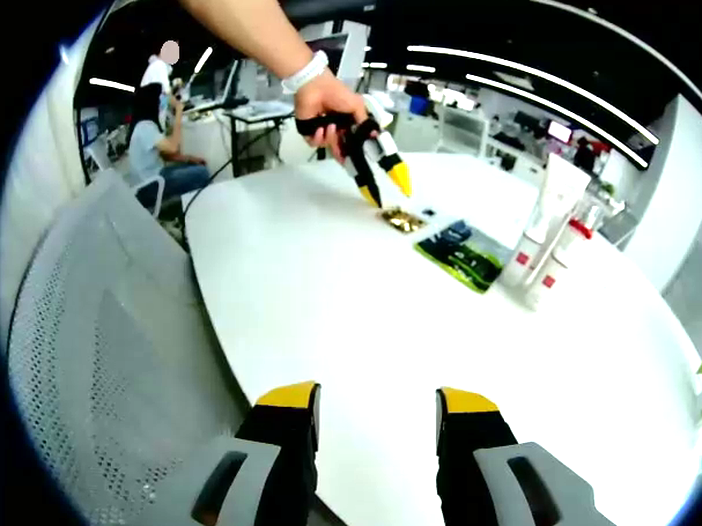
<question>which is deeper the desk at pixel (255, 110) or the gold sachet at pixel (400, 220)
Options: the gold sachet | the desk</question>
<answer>the desk</answer>
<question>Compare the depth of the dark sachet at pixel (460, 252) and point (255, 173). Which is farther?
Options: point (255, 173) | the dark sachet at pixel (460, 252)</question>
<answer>point (255, 173)</answer>
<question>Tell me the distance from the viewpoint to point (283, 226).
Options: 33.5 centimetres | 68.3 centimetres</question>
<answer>33.5 centimetres</answer>
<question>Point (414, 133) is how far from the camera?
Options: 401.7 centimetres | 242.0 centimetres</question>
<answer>242.0 centimetres</answer>
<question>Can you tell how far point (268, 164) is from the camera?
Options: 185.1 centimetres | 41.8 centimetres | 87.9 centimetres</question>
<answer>185.1 centimetres</answer>
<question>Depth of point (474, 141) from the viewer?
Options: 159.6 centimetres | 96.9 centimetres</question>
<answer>159.6 centimetres</answer>
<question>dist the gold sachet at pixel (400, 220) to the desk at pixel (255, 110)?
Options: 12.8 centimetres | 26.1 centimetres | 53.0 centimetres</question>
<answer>53.0 centimetres</answer>
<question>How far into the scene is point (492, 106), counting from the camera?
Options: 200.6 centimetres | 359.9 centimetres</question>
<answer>359.9 centimetres</answer>
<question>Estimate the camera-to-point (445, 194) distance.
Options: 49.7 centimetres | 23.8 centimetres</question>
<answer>49.7 centimetres</answer>
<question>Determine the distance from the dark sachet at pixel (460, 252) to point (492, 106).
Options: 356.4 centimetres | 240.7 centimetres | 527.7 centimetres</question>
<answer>527.7 centimetres</answer>
